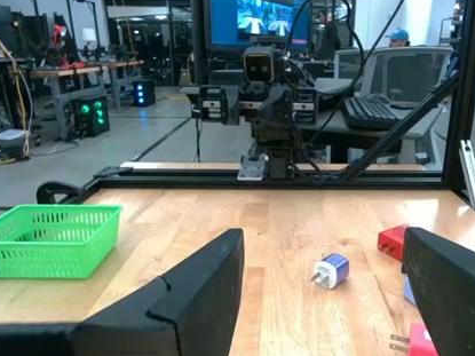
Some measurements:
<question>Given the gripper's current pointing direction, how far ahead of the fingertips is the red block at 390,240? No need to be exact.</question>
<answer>~0.36 m</answer>
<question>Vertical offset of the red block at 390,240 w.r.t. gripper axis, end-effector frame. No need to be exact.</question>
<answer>down 0.21 m</answer>
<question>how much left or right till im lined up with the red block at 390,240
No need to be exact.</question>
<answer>right 0.13 m</answer>
